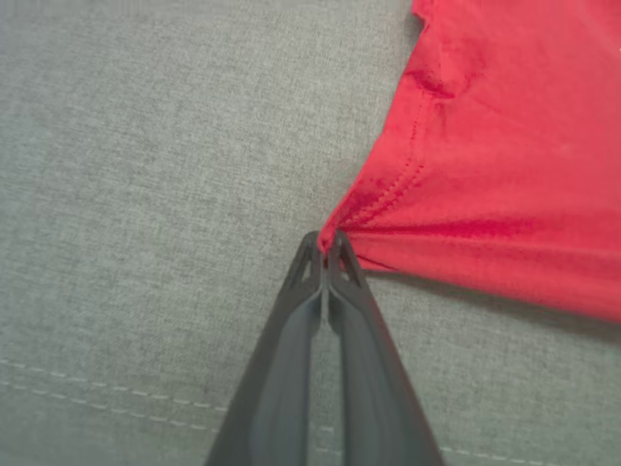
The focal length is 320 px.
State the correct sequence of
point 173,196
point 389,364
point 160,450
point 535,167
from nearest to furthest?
point 389,364, point 160,450, point 173,196, point 535,167

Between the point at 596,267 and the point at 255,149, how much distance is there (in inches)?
5.29

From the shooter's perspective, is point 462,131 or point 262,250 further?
point 462,131

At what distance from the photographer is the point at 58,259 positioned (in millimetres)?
102

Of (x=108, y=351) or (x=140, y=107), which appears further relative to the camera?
(x=140, y=107)

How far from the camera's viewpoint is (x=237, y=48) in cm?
14.1

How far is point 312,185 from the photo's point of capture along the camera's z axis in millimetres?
118

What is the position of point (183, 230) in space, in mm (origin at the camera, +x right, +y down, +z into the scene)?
(-43, -1, 108)

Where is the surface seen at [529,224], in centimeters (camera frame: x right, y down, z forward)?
(8.7, -0.3, 12.2)

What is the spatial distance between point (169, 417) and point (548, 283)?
0.441 feet

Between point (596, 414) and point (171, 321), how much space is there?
0.474 ft

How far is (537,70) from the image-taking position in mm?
156

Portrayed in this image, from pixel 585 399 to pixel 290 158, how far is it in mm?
133

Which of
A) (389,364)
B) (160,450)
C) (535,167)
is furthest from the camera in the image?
(535,167)

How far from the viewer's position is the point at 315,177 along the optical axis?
0.119 metres

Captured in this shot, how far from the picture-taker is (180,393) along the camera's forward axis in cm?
9.5

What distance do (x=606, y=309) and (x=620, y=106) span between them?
0.383 feet

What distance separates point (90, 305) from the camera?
99mm

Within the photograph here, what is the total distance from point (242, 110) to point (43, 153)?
0.074 m

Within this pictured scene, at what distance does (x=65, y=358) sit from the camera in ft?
0.310

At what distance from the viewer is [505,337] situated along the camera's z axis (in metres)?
0.107

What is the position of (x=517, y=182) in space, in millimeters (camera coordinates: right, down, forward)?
(87, -21, 129)
